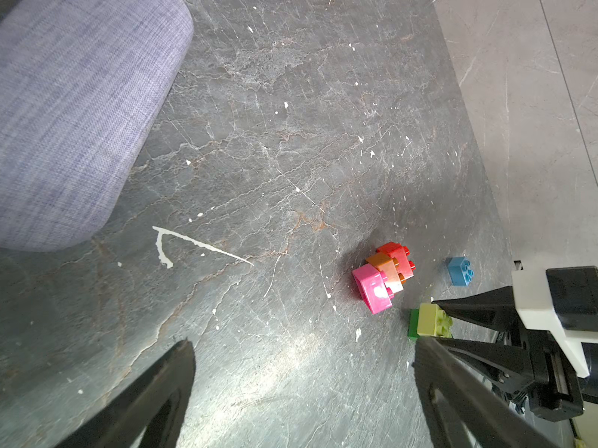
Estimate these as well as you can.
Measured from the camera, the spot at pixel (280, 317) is 195 millimetres away.
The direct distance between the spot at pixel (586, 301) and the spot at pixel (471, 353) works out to 111 millimetres.
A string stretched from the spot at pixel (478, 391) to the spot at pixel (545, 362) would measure 216 millimetres.
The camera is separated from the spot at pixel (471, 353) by 237 millimetres.
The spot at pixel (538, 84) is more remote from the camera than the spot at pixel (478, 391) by 489 millimetres.
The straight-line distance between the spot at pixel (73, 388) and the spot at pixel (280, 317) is 116 millimetres.
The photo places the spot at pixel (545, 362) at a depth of 208 millimetres.
